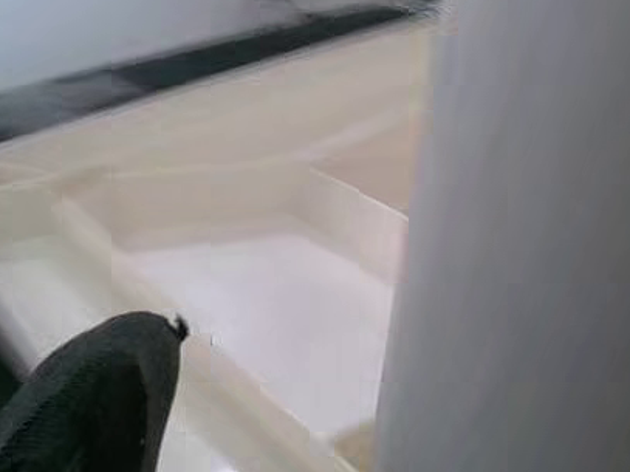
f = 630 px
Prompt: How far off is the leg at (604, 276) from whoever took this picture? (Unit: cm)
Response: Somewhere near 4.3 centimeters.

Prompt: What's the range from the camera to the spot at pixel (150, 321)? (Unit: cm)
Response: Roughly 9.1 centimeters.

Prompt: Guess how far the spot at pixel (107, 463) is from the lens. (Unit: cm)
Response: That's 7.3 centimeters.

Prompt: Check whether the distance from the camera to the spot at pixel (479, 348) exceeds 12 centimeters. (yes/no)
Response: No.

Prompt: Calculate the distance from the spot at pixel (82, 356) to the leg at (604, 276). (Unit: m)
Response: Around 0.062 meters.

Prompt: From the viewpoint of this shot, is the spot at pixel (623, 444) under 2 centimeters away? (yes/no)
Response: No.

